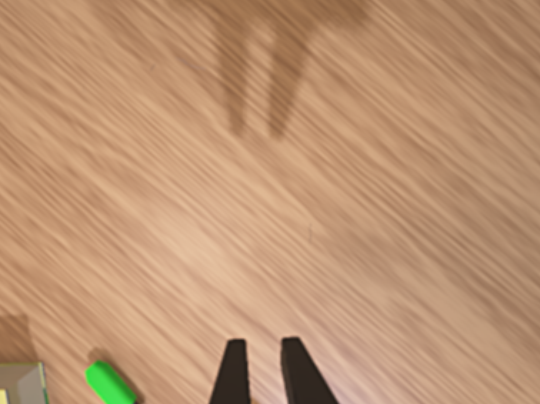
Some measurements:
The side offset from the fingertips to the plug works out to 3.2 in to the left.
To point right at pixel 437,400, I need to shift 4.1 in to the right and 3.0 in down.
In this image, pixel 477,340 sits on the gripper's right.
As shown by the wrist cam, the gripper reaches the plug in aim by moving down.
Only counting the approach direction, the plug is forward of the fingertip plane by 2.9 in.
